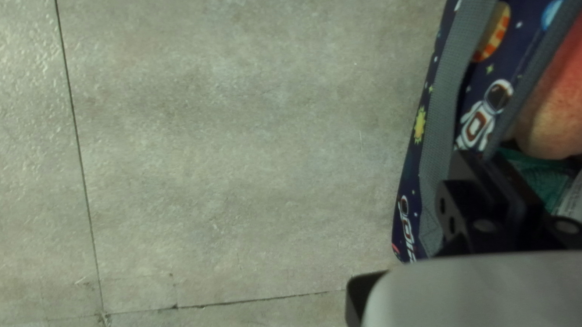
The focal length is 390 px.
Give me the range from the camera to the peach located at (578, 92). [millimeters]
154
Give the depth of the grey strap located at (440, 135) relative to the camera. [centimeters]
17.0
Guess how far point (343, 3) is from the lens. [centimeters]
19.5
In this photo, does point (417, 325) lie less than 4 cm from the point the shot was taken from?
No
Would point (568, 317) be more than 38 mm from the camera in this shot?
Yes
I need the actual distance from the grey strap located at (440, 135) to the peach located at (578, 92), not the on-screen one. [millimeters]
56
